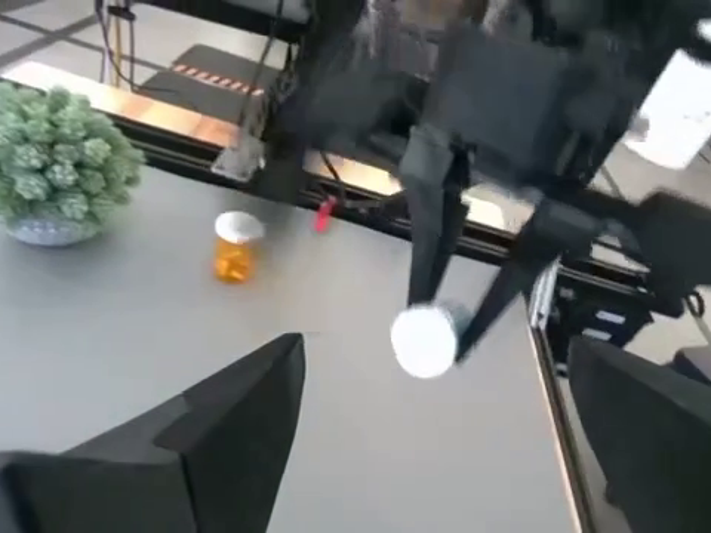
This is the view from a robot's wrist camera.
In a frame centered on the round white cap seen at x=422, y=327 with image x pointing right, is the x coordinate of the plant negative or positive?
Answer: negative
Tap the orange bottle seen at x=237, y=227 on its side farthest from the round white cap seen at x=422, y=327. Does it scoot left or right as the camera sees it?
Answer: right
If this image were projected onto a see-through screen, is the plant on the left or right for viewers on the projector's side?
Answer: left
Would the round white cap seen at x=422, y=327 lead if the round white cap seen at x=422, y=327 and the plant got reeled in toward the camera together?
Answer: yes
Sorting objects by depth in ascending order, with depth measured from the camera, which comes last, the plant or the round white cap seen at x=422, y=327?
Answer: the plant
